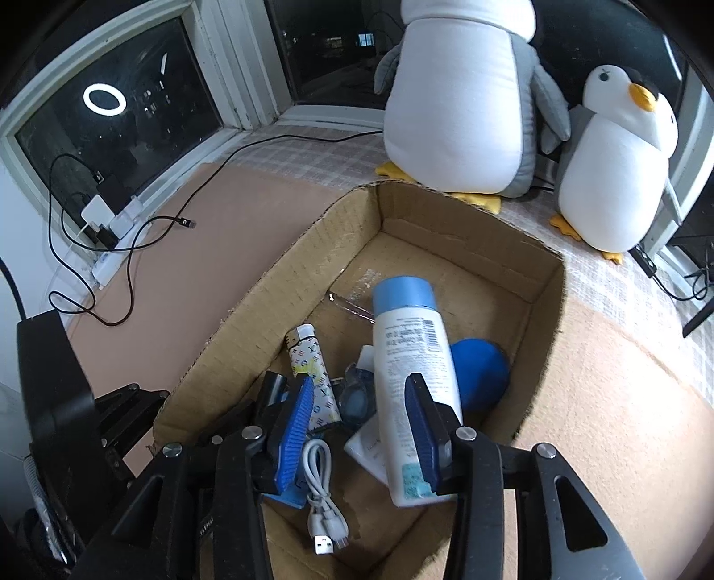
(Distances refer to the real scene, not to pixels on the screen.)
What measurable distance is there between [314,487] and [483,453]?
0.395ft

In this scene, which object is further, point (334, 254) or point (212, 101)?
point (212, 101)

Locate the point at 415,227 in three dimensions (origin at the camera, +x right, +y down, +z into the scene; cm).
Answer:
(5.0, -7.2, 22.7)

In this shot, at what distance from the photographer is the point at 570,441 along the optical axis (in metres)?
0.145

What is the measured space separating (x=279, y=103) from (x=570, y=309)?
1.904 ft

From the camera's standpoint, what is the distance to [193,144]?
407 mm

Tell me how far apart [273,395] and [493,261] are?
0.192 m

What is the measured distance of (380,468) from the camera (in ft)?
0.442

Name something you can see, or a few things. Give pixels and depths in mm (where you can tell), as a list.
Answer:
- blue cap (404, 294): 178 mm
- patterned lighter (313, 366): 181 mm
- cardboard box (277, 290): 182 mm
- white cable (321, 504)

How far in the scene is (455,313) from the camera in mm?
202

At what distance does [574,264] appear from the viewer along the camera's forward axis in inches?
8.53

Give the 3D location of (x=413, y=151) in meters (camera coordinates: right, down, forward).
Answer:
(0.057, -0.163, 0.246)

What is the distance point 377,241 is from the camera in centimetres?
24.5

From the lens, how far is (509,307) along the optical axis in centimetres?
19.8

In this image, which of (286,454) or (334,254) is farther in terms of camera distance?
(334,254)

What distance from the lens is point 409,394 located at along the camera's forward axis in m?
0.108

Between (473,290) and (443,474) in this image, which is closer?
(443,474)

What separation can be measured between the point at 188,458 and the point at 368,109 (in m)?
0.491
